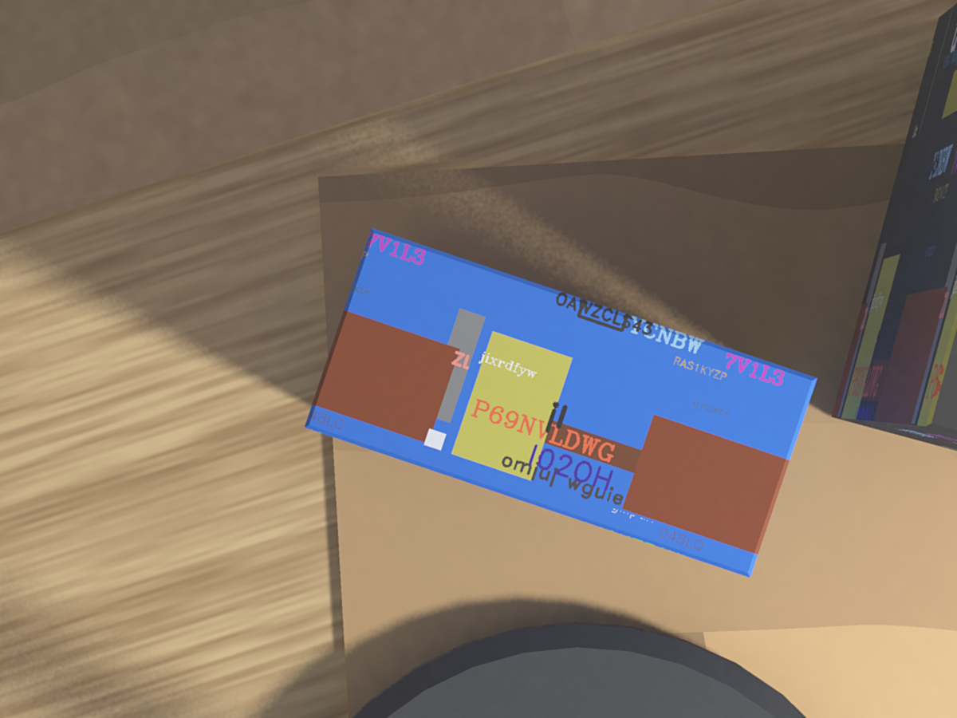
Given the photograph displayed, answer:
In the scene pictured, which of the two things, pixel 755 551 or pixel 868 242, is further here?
pixel 868 242

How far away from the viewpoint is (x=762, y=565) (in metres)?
0.847

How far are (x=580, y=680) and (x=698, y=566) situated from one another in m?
0.042

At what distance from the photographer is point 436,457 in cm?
68.5

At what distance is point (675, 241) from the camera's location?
84.8 cm

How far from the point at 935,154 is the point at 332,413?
166 mm

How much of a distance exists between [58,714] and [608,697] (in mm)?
132

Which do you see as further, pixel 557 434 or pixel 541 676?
pixel 541 676

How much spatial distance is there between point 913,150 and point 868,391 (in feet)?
0.231

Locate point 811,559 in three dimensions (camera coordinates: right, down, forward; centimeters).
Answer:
(7.9, 4.8, 84.7)

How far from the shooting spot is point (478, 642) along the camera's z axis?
834mm

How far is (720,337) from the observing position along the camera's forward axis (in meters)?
0.848

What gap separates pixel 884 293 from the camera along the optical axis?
2.631 feet

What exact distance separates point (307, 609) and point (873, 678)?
135 millimetres

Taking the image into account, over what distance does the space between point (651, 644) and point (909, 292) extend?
4.84 inches

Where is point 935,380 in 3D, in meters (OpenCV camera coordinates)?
(0.086, 0.004, 0.673)

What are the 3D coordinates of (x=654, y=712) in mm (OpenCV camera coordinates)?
(41, 82, 829)

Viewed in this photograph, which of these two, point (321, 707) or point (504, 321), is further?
point (321, 707)

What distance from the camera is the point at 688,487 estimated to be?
685 mm

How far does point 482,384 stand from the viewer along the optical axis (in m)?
0.686

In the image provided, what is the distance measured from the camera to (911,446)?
84.8 centimetres
